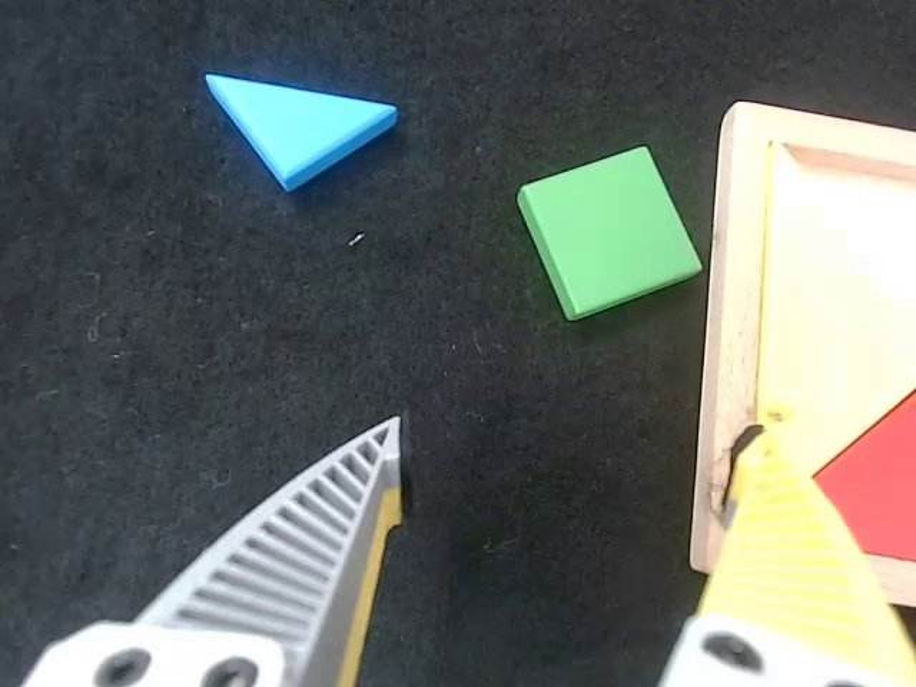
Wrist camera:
Which side is the green square on compared to the light-blue triangle in the image, right or left? Right
Estimate the width of the green square: is it below 2 cm? Yes or no? No
Starting from the green square, which way in the image do you go to reach the light-blue triangle: up or down? Up
